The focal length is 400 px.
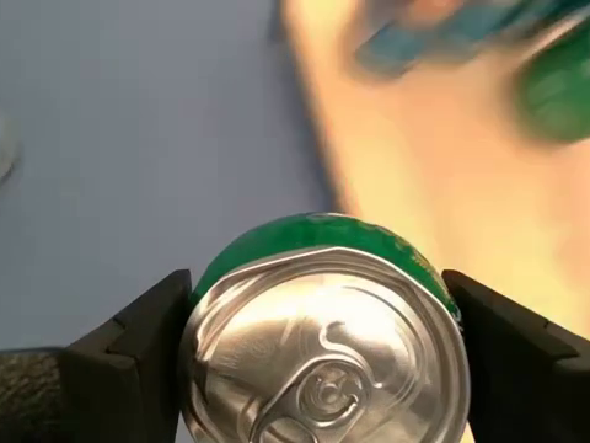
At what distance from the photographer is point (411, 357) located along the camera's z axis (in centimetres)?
7.6

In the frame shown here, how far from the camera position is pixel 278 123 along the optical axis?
291 mm

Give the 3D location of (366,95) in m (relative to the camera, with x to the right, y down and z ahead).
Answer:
(0.046, -0.080, 0.256)

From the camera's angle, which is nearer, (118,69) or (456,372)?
(456,372)

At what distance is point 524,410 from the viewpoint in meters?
0.073

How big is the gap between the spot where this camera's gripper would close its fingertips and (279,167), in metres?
0.185

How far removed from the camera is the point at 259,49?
0.299 m

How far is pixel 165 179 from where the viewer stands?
0.272m

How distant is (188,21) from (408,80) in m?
0.166

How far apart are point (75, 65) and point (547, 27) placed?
12.39 inches

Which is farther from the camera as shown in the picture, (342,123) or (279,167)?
(279,167)

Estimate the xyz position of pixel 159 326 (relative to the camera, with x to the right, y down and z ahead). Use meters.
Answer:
(-0.026, 0.020, 0.075)

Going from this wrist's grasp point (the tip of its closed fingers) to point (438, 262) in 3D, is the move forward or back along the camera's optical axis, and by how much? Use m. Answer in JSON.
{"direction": "forward", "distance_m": 0.137}

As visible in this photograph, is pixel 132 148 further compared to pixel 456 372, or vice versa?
pixel 132 148

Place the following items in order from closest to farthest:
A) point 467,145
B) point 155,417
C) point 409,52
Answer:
point 155,417 < point 409,52 < point 467,145

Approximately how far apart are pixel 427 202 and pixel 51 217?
0.242 meters

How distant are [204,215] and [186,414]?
204 mm

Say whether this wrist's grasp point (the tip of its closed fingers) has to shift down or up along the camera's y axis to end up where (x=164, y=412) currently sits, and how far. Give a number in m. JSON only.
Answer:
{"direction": "down", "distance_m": 0.021}

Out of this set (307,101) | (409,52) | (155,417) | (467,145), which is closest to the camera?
(155,417)

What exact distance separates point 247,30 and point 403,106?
0.133m

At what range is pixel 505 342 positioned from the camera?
7.8 centimetres

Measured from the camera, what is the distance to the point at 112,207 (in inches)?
10.35

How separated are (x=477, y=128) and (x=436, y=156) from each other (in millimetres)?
36

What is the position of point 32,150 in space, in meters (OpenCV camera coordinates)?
(-0.176, -0.047, 0.261)

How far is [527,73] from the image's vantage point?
265 mm

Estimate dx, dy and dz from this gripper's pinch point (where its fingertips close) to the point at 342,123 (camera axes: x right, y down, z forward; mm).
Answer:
(23, -80, 142)

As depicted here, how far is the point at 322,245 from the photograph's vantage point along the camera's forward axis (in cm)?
7.7
